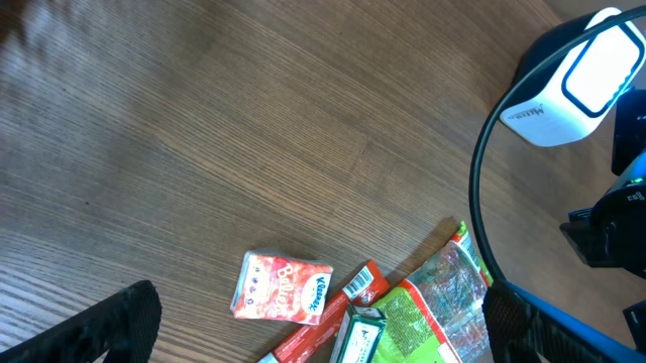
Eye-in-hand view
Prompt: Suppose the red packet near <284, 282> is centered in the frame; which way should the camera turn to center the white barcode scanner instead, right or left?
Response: right

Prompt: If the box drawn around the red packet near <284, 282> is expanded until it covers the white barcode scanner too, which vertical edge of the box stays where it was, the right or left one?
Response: left

